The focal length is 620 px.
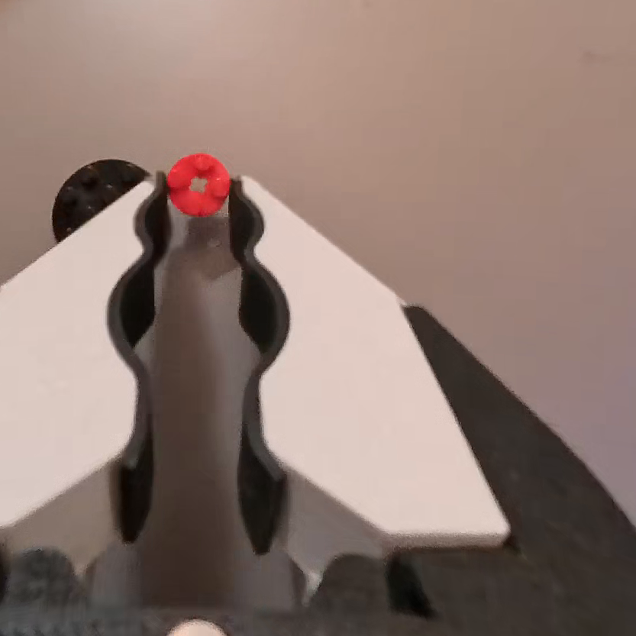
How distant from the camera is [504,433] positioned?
0.082 m

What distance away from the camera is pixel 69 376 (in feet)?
0.256

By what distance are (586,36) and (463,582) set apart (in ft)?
0.534

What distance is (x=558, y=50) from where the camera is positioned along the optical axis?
176 millimetres

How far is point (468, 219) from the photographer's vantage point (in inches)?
6.80

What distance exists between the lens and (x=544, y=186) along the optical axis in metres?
0.175

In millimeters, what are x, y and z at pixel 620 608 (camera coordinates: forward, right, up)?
(68, 27, -26)

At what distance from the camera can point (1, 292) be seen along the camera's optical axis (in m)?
0.088

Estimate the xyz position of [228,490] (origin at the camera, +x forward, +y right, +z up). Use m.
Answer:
(0.164, -0.024, -0.043)

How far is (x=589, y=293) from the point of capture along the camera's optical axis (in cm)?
17.6

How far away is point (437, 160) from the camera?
0.172 m

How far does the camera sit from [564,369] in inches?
6.87

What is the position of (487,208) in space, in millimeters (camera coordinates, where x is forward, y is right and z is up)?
(173, 43, 31)
